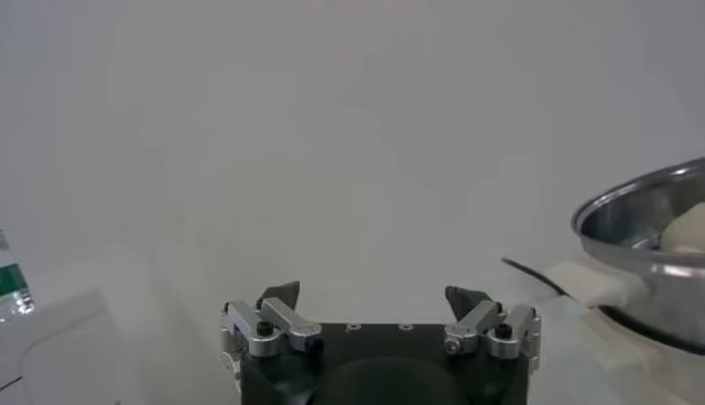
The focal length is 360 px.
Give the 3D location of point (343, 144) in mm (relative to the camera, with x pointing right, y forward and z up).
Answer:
(-20, 655, 107)

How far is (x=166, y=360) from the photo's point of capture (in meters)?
0.770

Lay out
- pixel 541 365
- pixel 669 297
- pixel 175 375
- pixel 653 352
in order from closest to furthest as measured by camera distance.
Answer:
pixel 669 297 → pixel 653 352 → pixel 541 365 → pixel 175 375

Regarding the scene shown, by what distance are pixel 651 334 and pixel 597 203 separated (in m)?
0.158

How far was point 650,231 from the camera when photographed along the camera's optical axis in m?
0.398

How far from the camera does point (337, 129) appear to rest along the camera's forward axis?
65.2 centimetres

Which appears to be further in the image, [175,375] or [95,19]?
[175,375]

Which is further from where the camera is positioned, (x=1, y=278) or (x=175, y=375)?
(x=175, y=375)

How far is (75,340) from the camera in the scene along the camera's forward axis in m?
0.570

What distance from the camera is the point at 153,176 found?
70.2cm

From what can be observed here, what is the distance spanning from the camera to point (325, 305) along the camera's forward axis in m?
0.708

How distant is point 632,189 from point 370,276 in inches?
16.92

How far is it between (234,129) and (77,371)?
1.518ft

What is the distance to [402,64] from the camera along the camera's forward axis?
62.4 cm

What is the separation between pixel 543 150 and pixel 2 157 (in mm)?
1051

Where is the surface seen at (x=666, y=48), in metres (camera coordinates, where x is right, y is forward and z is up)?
(0.512, 0.588, 0.254)

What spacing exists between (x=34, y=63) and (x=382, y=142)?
0.688 meters

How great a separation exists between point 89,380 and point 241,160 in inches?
16.93

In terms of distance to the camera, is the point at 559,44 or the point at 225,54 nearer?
the point at 559,44

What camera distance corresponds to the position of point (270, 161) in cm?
67.3

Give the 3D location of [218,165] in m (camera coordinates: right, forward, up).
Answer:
(-0.257, 0.684, 0.073)

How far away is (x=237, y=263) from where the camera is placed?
713 mm

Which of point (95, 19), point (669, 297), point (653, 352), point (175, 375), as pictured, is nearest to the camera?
point (669, 297)
